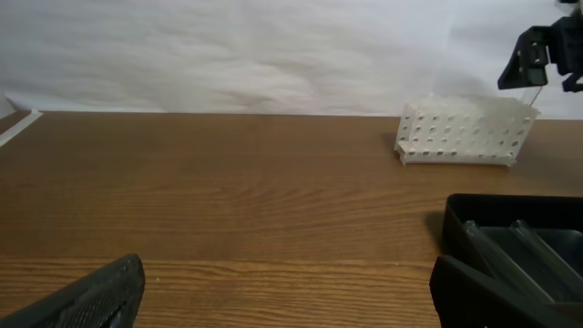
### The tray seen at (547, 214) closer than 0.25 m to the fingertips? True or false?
False

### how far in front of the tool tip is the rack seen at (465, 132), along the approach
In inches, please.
14.3

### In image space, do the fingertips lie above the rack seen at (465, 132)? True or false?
False

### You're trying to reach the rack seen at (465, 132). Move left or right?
right

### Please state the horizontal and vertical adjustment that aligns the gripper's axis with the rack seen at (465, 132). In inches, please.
right by 9.7 / down by 3.2

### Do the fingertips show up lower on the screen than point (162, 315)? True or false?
False

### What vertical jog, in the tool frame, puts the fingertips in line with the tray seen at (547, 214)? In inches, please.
down by 4.9

